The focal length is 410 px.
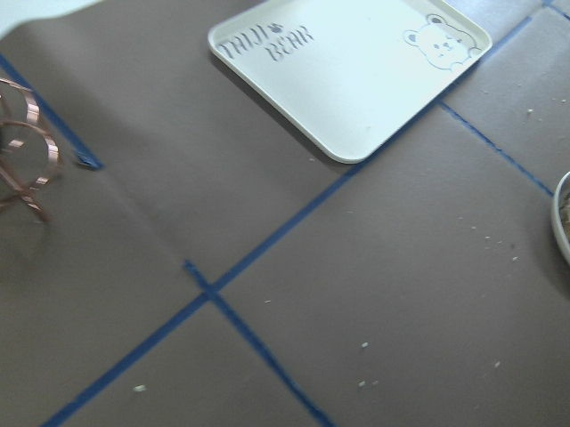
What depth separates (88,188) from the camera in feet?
1.35

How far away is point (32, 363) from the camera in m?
0.33

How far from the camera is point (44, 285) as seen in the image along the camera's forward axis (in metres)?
0.36

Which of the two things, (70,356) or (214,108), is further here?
(214,108)

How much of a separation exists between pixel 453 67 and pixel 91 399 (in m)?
0.61

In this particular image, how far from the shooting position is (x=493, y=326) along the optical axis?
0.43m

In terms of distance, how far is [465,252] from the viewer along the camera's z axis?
0.47m

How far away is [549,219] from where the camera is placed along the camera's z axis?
0.51 meters

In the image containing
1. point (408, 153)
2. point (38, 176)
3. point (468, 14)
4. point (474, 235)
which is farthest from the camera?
point (468, 14)

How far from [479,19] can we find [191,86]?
49.5 centimetres

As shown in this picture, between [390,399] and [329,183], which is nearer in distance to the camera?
[390,399]

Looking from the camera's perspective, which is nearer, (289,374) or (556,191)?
(289,374)

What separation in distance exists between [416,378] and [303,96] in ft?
1.14

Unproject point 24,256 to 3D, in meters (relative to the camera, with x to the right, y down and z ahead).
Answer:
(-0.234, 0.037, 0.371)

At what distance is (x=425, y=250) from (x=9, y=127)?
0.46 metres

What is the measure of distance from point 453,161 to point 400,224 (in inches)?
5.09

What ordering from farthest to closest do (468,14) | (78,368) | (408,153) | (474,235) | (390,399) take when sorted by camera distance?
1. (468,14)
2. (408,153)
3. (474,235)
4. (390,399)
5. (78,368)

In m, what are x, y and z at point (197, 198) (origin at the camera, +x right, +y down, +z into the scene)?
(-0.091, -0.018, 0.430)

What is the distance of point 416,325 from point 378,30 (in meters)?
0.43

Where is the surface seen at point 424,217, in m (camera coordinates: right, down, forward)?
(0.160, 0.002, 0.476)

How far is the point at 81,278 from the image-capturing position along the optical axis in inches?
14.63

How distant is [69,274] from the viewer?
1.218ft

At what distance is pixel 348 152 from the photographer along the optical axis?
491mm
